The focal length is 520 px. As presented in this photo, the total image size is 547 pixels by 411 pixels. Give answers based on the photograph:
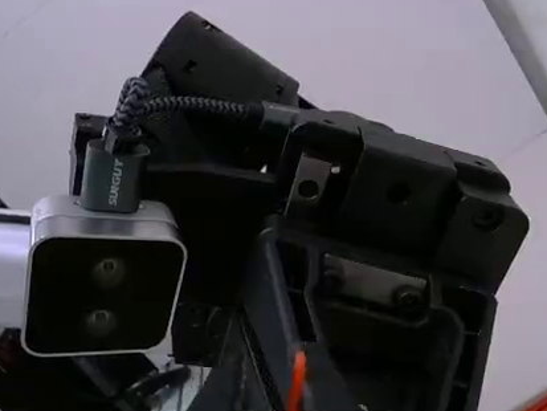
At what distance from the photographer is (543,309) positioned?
1.829 feet

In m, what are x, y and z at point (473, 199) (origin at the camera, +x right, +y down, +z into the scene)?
(0.053, -0.002, 0.137)

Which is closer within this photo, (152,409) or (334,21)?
(334,21)

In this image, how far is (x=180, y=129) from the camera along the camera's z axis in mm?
198

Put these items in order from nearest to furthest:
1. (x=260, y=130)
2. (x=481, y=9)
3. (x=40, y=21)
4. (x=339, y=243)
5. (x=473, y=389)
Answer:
(x=473, y=389) → (x=339, y=243) → (x=260, y=130) → (x=40, y=21) → (x=481, y=9)

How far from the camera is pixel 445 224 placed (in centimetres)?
14.3

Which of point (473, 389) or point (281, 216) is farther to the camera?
point (281, 216)

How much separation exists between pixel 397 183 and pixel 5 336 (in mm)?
2101

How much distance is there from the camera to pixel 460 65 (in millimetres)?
791

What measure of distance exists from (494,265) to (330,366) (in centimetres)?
8.0

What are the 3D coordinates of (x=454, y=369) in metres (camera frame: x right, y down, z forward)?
(0.043, 0.039, 0.124)

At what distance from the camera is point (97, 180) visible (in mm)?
142

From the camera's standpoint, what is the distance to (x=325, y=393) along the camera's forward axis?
74mm

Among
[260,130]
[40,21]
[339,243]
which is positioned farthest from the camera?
[40,21]

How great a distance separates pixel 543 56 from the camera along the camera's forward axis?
0.77 metres

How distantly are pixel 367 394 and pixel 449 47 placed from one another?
2.444 ft

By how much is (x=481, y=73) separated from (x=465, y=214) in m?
0.74

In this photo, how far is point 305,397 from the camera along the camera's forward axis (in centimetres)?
7.5

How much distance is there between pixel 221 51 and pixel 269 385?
0.14m

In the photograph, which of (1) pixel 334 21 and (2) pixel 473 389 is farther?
(1) pixel 334 21

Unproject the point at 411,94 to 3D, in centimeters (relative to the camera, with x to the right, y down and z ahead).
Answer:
(21.3, -17.1, 79.8)

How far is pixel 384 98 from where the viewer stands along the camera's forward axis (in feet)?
2.61

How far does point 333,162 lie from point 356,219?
18mm
